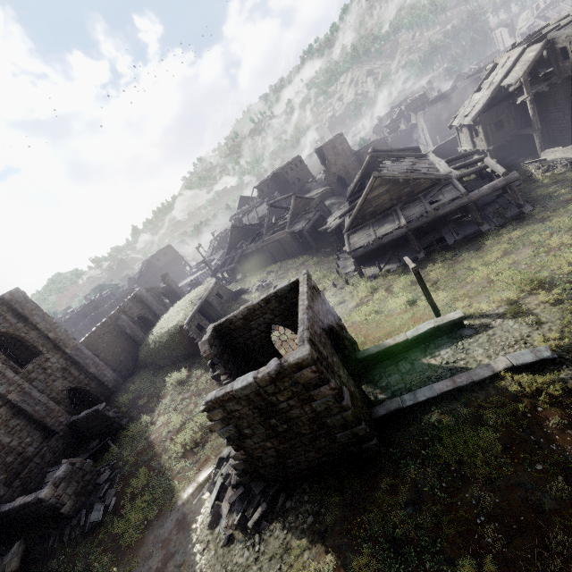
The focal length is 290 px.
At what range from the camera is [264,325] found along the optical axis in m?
14.4

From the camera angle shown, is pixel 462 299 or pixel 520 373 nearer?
pixel 520 373

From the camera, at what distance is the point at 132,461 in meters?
16.1

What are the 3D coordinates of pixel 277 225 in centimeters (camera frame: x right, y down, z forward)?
(-120, -850, 4031)

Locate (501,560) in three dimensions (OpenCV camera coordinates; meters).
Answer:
(4.48, 5.70, 5.93)

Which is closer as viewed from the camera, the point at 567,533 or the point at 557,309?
the point at 567,533

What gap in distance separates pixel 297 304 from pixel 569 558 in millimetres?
10569

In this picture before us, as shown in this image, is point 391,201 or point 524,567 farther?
point 391,201

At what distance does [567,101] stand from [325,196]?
3457 centimetres

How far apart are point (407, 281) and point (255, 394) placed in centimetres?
1415

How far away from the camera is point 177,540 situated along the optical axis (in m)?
11.2

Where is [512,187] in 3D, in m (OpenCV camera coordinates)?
(14.46, -6.30, 18.25)

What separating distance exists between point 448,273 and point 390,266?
5.36 metres

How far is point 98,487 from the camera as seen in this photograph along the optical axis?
15.1 m

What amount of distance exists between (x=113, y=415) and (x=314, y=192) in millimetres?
48383

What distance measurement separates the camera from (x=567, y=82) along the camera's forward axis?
22.3 meters

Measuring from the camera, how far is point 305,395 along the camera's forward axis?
28.8ft

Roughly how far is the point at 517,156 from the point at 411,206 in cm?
1717

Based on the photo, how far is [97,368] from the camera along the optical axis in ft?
77.8

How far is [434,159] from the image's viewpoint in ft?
84.3

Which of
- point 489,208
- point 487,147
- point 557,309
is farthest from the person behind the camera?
point 487,147

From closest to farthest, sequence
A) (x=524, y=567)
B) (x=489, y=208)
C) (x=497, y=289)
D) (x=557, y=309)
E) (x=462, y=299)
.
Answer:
(x=524, y=567) → (x=557, y=309) → (x=497, y=289) → (x=462, y=299) → (x=489, y=208)

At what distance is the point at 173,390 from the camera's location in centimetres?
2105
